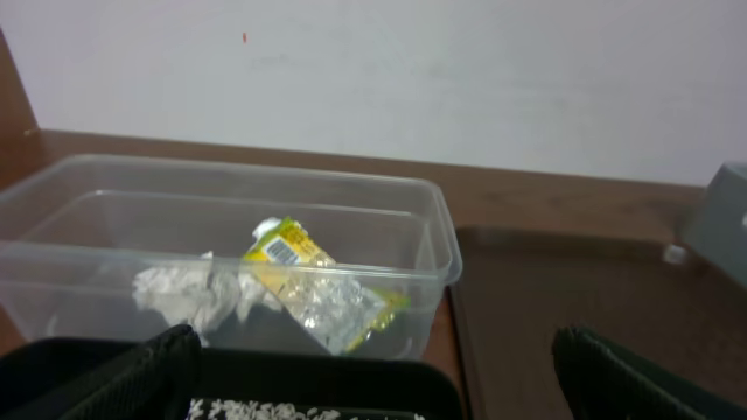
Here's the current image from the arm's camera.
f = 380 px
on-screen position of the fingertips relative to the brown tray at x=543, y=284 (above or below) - below
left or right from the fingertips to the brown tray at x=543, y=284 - right
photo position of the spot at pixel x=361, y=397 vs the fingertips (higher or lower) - lower
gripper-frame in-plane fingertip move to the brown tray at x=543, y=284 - right: 169 mm; down: 163 mm
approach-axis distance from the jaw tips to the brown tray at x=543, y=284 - 240 mm
